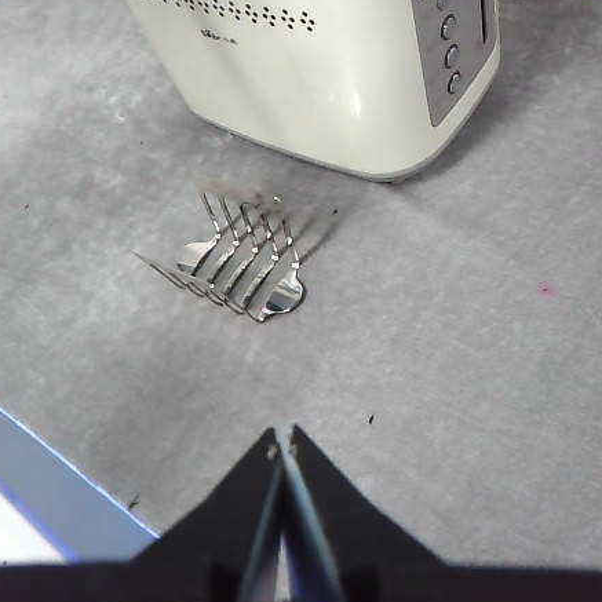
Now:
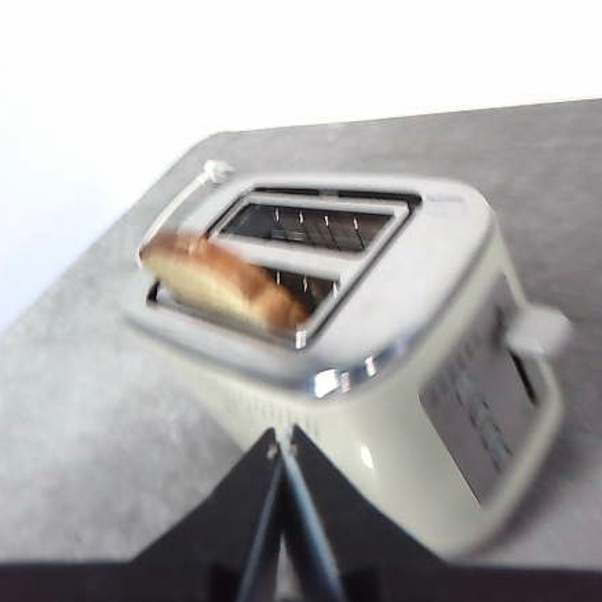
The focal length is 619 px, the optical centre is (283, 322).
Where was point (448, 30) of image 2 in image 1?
out of view
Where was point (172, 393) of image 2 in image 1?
[109, 79]
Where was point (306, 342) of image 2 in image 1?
out of view
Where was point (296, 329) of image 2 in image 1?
out of view
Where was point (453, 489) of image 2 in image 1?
[416, 99]
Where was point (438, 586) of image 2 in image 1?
on the gripper
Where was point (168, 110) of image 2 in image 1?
out of view
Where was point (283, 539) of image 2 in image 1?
on the gripper
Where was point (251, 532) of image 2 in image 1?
on the gripper
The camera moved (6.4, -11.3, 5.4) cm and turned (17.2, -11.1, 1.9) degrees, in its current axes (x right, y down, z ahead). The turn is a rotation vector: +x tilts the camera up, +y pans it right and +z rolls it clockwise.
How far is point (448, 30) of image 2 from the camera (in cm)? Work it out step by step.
In image 1: out of view, so can't triangulate
Depth by eye ≈ 67.4 cm
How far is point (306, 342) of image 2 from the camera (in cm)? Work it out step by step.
In image 1: out of view, so can't triangulate
Depth by eye ≈ 30.1 cm
